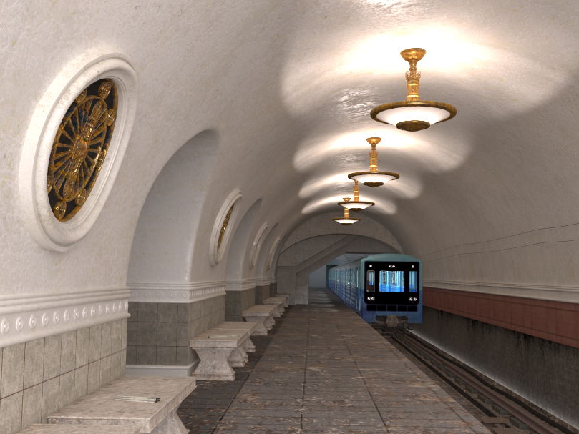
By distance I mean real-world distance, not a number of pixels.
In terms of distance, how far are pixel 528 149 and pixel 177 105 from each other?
19.8 ft

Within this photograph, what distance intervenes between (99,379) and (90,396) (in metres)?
0.32

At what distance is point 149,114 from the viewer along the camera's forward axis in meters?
4.76

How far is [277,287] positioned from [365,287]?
691 cm

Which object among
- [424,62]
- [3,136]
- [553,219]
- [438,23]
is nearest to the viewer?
[3,136]

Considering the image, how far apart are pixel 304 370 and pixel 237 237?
544cm

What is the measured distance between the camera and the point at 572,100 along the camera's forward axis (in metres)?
7.27

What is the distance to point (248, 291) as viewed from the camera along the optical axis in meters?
15.5

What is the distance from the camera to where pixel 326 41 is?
663 centimetres

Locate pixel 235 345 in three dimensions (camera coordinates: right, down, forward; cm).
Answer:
(-68, 163, 802)

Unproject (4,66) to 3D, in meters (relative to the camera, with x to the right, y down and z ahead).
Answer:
(-1.24, -0.66, 2.80)

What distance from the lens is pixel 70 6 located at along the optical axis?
10.1 feet

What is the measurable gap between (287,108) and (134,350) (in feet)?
12.0

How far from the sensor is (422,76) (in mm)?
8435

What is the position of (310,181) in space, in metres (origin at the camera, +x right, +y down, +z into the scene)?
(0.54, -0.90, 15.96)

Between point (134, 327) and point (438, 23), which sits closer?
point (438, 23)

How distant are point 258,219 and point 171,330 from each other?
20.7 feet

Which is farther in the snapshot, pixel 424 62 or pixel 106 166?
pixel 424 62

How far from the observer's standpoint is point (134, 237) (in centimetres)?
808

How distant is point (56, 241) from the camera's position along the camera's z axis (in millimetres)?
3626

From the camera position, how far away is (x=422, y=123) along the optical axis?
7285 mm

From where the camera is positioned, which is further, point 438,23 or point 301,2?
point 438,23

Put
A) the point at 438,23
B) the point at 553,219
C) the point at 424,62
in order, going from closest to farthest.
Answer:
the point at 438,23, the point at 424,62, the point at 553,219
